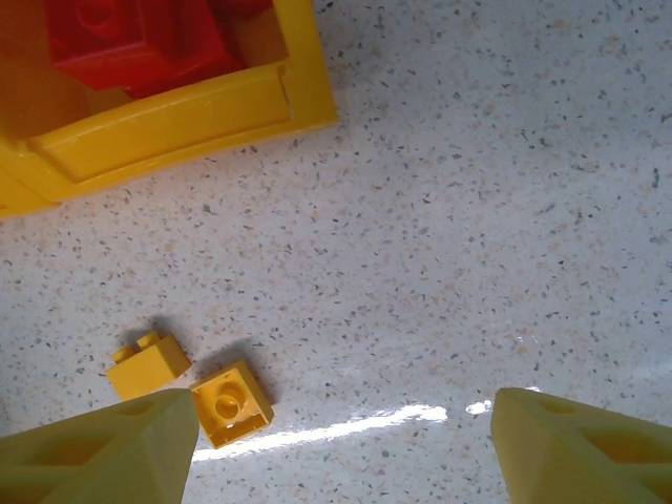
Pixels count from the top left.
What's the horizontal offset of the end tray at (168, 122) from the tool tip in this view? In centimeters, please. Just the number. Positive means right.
-6.0
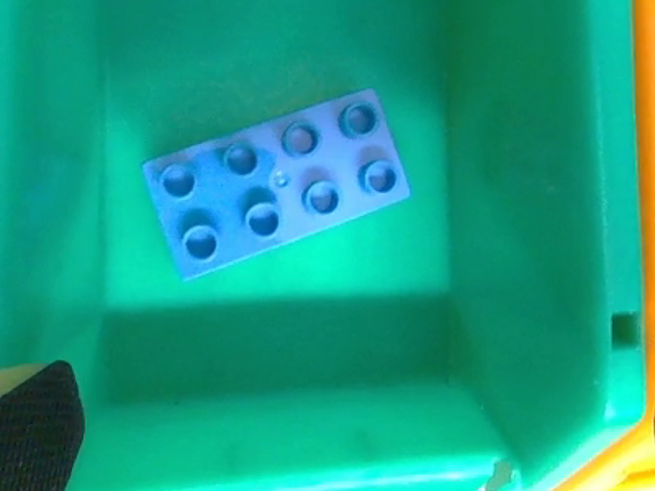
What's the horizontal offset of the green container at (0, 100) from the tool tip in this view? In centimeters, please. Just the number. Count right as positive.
-5.8
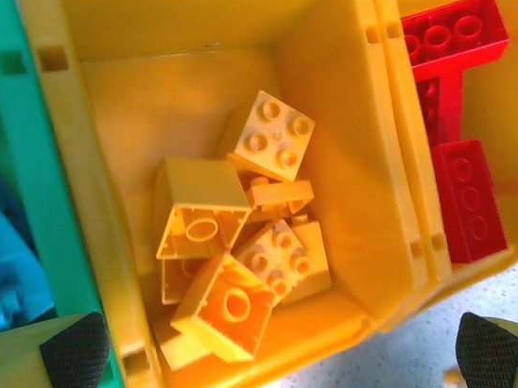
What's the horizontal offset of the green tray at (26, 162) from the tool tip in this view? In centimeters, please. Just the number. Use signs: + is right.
-6.8
